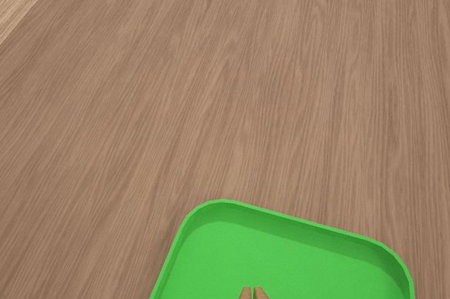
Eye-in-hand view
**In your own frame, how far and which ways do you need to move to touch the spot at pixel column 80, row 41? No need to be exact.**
Left 17 centimeters, up 6 centimeters and forward 33 centimeters.

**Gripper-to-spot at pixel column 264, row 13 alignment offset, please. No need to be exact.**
Right 4 centimeters and up 8 centimeters.

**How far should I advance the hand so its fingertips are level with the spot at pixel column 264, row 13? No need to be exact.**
About 36 centimeters.

